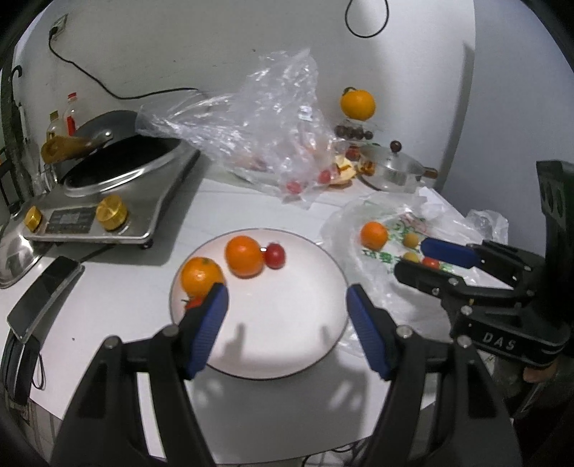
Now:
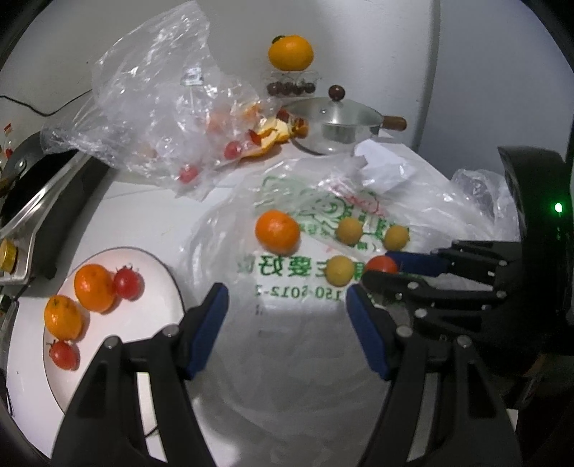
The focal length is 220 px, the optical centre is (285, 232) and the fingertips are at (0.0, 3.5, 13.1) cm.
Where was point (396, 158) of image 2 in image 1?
[438, 200]
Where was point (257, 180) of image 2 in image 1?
[358, 202]
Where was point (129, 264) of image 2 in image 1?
[277, 241]
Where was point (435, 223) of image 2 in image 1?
[459, 242]
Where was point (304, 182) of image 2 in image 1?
[386, 208]
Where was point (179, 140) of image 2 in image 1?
[292, 159]
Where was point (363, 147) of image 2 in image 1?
[422, 191]
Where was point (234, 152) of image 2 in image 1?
[327, 179]
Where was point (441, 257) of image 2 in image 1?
[475, 251]
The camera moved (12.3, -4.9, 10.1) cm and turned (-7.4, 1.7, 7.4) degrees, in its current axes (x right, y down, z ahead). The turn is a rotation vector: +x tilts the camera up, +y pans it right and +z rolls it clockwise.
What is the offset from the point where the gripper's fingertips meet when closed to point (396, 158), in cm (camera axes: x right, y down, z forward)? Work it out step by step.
Same point in image 1: (438, 200)
Lens distortion: too large to triangulate
Depth ≈ 20.3 cm
Right of the camera ≈ 11.8 cm
Down from the camera ≈ -7.8 cm
From the fingertips = (right, down, depth) − fingertips = (11.8, -7.8, 20.3) − (0.0, 3.5, 13.1) = (11.8, -11.3, 7.2) cm
Between the fingers? no
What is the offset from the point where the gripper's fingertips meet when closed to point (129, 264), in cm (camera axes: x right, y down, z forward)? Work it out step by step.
Same point in image 1: (277, 241)
Lens distortion: too large to triangulate
Depth ≈ 16.4 cm
Right of the camera ≈ -14.4 cm
Down from the camera ≈ 3.0 cm
From the fingertips = (right, down, depth) − fingertips = (-14.4, 3.0, 16.4) − (0.0, 3.5, 13.1) = (-14.4, -0.5, 3.3) cm
Between the fingers? no
